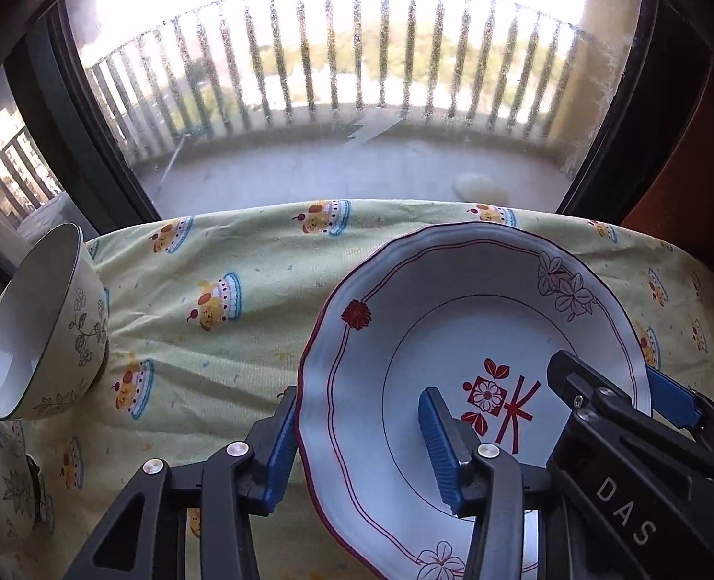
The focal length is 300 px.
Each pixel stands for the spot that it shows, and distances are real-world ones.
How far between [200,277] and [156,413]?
0.086 metres

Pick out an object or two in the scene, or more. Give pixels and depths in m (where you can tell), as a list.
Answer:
- balcony railing (358, 78)
- yellow tablecloth (222, 346): 0.141 m

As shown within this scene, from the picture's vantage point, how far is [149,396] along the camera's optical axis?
0.126 m

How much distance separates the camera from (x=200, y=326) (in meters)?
0.147

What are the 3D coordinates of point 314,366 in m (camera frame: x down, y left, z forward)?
(0.027, 0.015, 0.104)

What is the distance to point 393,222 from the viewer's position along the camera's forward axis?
181 mm

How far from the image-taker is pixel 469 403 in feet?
0.392

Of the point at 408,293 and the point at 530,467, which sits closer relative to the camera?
the point at 530,467

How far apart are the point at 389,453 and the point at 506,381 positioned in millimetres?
66

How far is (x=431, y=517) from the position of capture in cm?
8.7

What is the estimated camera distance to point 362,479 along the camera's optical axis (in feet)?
0.290

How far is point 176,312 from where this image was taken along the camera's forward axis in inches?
5.97

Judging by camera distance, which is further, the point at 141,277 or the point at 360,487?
the point at 141,277

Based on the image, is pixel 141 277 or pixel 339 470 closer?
pixel 339 470

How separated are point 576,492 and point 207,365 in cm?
16.2

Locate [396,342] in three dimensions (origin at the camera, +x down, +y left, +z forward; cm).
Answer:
(2.3, -1.8, 12.9)

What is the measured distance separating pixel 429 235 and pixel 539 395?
0.317 feet

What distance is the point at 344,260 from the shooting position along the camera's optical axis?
0.165 m
